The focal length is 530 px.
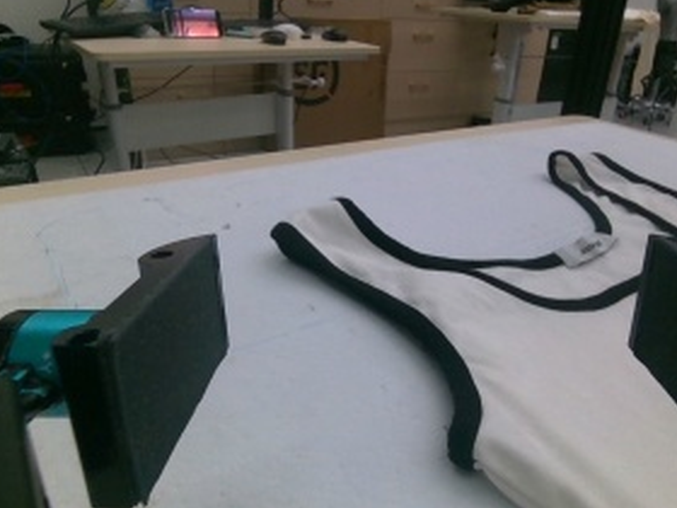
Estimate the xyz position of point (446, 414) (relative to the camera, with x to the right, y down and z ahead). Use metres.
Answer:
(0.038, 0.057, 0.183)

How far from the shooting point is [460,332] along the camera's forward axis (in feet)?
0.746

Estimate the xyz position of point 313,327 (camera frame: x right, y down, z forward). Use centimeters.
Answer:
(-1.1, 3.2, 22.8)

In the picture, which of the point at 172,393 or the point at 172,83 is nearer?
the point at 172,393

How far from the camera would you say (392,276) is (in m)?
0.270

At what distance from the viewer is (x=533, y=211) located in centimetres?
35.6

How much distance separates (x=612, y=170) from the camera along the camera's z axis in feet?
1.481

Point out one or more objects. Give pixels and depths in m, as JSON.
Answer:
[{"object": "neck label", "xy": [583, 250], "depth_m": 0.303}]

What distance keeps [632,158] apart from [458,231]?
0.280 metres

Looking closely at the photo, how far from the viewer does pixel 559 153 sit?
1.509ft

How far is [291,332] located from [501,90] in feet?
7.166

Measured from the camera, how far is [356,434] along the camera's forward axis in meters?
0.175

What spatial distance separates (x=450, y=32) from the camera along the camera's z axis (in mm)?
2683

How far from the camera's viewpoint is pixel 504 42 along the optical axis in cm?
219.7

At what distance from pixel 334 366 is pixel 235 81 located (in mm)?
2148

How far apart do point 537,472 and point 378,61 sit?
2.433 m

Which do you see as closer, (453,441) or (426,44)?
(453,441)

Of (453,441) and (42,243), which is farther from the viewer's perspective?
(42,243)
